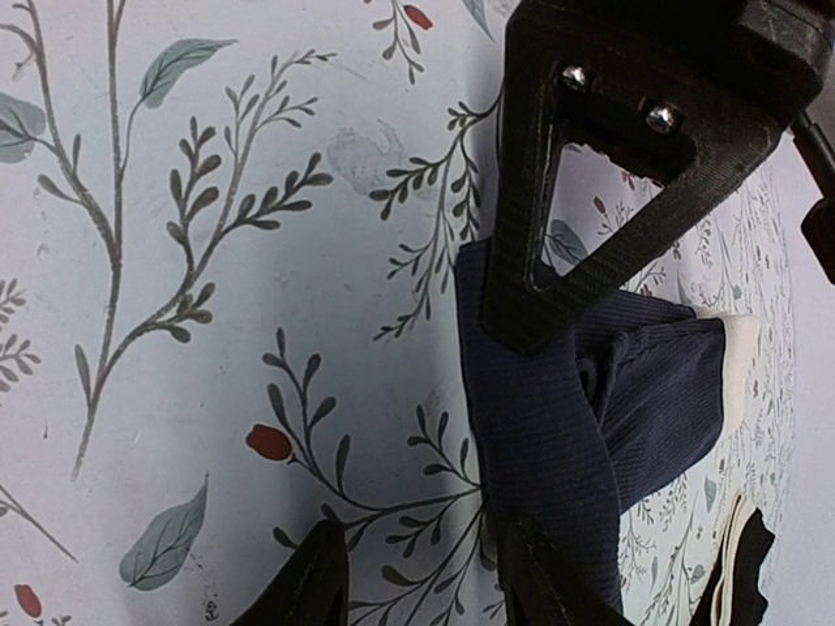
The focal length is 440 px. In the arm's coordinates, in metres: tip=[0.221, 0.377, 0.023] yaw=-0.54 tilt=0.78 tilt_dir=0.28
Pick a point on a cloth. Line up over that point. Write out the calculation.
Cloth: at (587, 424)
Where the gripper would land: (393, 518)
Error right in the image ≈ 0.040 m
Error up in the image ≈ 0.023 m
Image right, in the arm's axes = (cos(yaw), sin(yaw)) = (cos(-0.54), sin(-0.54)) = (0.858, -0.514)
Image up, in the arm's axes = (-sin(yaw), cos(yaw)) = (0.514, 0.858)
Move = error right · image right + error up · image up = 0.040 · (0.858, -0.514) + 0.023 · (0.514, 0.858) = (0.046, -0.001) m
New position = tip + move = (0.221, 0.377) + (0.046, -0.001) = (0.267, 0.376) m
Distance to move = √(0.046² + (-0.001)²) = 0.046 m
Lined up before moving (within 0.02 m)? 0.046 ≥ 0.02, so no
